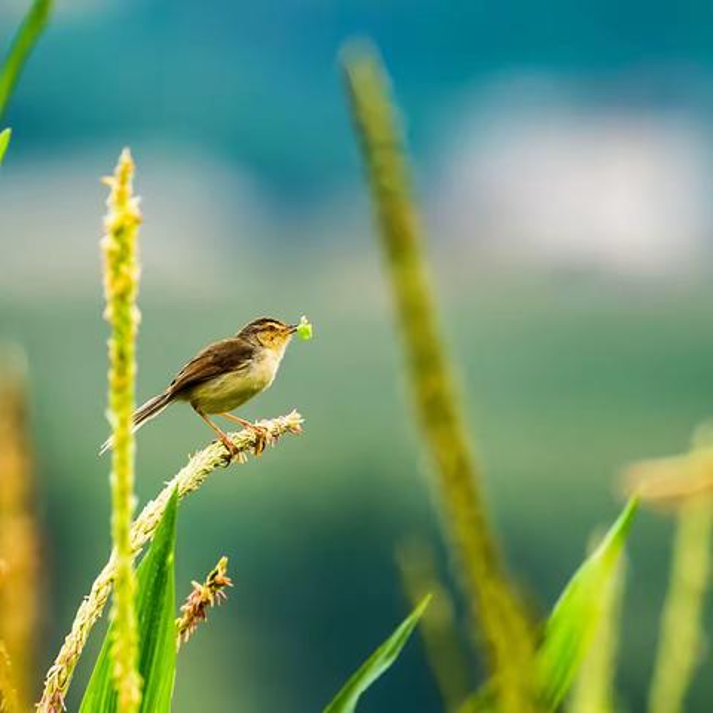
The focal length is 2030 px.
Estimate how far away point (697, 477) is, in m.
0.45
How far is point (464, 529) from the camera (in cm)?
44.7
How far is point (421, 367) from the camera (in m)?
0.45
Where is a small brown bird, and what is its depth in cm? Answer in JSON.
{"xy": [226, 378], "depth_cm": 99.2}
